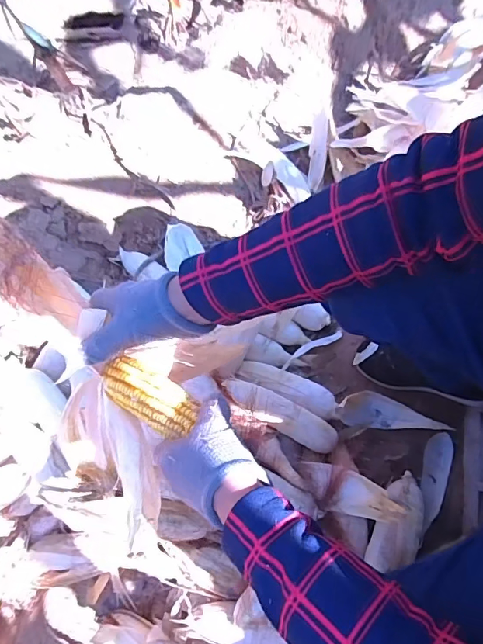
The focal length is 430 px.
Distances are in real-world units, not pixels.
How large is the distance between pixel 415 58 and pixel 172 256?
0.673m

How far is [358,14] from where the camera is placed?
3.089ft

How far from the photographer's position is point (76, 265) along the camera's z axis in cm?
84.3

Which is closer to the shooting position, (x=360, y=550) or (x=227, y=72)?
(x=360, y=550)

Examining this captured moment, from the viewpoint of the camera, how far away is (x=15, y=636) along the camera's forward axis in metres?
0.644

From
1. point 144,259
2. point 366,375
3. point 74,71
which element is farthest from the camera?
point 74,71

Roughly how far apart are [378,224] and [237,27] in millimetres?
878

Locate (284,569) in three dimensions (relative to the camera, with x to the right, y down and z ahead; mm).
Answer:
(28, 157, 248)

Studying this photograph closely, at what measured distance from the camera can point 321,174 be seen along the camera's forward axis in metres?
0.900

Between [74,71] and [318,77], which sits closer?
[318,77]

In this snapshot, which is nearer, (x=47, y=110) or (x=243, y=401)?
(x=243, y=401)

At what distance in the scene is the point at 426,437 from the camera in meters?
0.668

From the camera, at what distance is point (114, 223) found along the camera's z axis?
847 mm

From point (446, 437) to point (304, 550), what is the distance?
510 mm

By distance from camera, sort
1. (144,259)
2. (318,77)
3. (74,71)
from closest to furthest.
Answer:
(144,259)
(318,77)
(74,71)

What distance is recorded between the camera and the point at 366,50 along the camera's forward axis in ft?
3.185

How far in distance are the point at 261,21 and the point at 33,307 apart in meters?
0.873

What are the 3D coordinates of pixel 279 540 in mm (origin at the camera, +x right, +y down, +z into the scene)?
(26, 146, 262)

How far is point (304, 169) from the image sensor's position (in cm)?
92.3

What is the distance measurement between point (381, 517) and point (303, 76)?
864 millimetres

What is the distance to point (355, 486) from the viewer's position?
0.565m

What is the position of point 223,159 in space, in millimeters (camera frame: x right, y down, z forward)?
(-25, -292, 885)

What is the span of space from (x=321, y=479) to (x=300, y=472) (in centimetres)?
3.3
